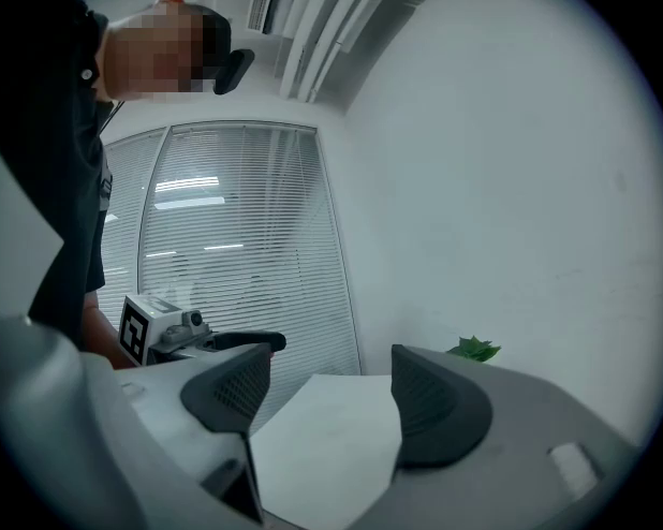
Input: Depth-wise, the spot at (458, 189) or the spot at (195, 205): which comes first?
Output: The spot at (458, 189)
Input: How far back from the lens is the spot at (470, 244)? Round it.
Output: 22 in
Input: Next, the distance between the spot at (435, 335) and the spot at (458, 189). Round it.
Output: 28 in
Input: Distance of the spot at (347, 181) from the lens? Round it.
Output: 41 in
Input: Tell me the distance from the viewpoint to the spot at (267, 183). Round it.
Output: 34 in
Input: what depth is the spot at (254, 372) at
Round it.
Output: 3 in
